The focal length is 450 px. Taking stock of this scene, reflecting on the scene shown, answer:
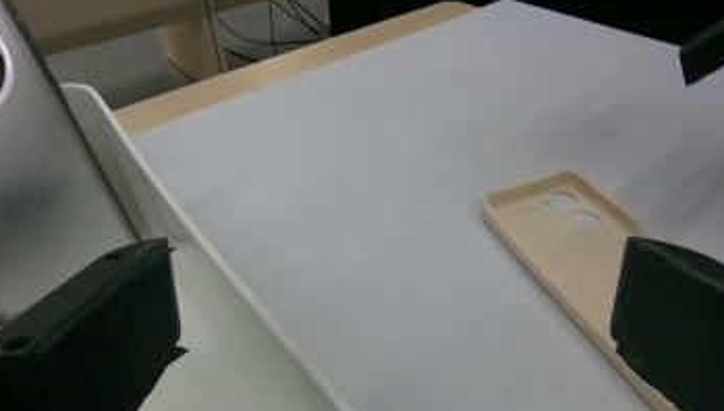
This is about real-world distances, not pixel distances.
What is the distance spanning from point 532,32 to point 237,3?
137.6 centimetres

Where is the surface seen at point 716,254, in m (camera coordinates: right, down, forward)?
(0.218, 0.030, 0.275)

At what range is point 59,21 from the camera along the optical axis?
4.420 feet

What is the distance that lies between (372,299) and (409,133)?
174 millimetres

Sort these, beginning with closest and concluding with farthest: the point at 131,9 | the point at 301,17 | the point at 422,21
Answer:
the point at 422,21, the point at 131,9, the point at 301,17

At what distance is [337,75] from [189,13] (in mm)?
1356

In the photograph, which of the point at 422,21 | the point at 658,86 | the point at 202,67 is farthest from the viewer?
the point at 202,67

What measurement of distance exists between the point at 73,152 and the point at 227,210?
97 mm

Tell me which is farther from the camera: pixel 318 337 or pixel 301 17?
pixel 301 17

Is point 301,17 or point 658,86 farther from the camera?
point 301,17

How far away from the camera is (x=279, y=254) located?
27.3cm

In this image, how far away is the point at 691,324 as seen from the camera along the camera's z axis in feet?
0.24

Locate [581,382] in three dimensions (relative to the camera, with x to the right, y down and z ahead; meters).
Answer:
(0.105, 0.085, 0.212)

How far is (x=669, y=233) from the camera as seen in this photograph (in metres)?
0.29

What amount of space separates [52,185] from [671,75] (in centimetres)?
53.5

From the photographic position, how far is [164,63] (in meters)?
2.08

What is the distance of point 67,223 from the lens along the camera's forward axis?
0.24 m

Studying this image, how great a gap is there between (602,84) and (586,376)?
32.8 cm

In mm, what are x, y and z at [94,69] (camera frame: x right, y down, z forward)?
(-1215, -616, 2042)

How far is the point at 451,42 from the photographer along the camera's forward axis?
522 mm

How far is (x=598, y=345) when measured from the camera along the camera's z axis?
0.740 ft

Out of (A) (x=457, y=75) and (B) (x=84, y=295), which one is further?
(A) (x=457, y=75)

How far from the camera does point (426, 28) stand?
609mm
